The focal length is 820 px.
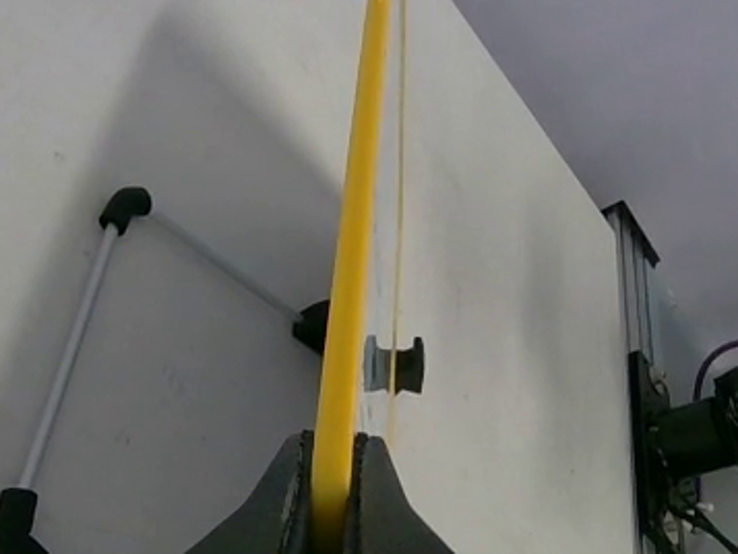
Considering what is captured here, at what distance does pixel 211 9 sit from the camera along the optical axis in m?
0.43

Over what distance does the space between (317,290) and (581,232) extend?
45.6 centimetres

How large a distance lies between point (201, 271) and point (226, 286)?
0.01 m

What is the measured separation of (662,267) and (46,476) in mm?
851

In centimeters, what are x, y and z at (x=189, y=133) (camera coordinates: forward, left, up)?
(37.8, 8.2, 6.4)

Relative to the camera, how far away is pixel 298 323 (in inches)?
15.03

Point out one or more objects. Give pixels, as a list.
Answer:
- thin wire prop (65, 377)

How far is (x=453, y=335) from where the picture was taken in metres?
0.50

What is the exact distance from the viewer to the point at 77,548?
248 mm

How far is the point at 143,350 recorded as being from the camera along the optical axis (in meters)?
0.30

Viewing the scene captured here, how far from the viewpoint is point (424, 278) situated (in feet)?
1.64

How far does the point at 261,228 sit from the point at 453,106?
1.000ft

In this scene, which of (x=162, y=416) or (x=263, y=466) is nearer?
(x=162, y=416)

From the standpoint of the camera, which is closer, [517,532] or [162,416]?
[162,416]

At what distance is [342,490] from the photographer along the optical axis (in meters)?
0.11

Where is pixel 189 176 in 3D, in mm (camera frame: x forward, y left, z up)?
(365, 79, 43)

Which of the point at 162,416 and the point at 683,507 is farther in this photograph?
the point at 683,507

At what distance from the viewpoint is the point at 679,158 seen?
0.87 m
